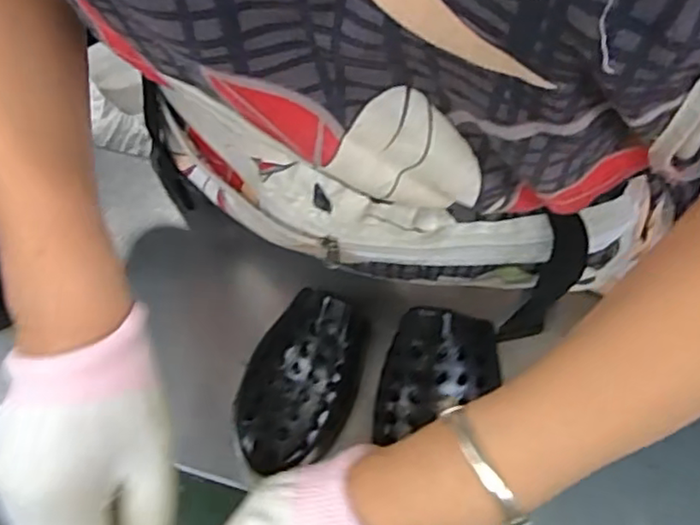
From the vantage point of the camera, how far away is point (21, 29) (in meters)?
0.291

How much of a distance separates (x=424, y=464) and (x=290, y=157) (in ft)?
0.576

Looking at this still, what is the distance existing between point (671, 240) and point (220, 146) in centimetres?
24.2

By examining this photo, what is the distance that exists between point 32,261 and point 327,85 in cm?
14.8

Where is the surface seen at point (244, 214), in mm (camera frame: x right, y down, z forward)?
(-68, -31, 406)

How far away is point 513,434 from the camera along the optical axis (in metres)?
0.241

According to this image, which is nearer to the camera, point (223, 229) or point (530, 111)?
point (530, 111)

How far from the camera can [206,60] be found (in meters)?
0.201

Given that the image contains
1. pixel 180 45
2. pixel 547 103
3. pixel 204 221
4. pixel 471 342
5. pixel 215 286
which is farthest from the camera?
pixel 215 286

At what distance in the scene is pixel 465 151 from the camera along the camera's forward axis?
0.237 metres

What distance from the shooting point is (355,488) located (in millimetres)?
252

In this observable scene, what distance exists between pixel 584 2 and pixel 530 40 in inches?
0.68

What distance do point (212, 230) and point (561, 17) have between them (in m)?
0.444

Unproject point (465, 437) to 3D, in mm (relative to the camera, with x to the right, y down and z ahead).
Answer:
(45, 68, 246)

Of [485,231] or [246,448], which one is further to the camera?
[246,448]

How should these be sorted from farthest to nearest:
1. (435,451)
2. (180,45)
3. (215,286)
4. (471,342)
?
(215,286) > (471,342) > (435,451) > (180,45)

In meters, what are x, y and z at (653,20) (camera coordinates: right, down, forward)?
(0.064, -0.051, 0.133)

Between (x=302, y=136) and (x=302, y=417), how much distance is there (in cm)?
24.2

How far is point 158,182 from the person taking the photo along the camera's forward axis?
0.539 meters

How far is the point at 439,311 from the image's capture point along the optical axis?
15.31 inches

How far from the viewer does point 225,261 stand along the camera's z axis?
582 millimetres

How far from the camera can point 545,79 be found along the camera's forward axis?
6.31 inches

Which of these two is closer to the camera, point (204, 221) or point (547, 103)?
point (547, 103)
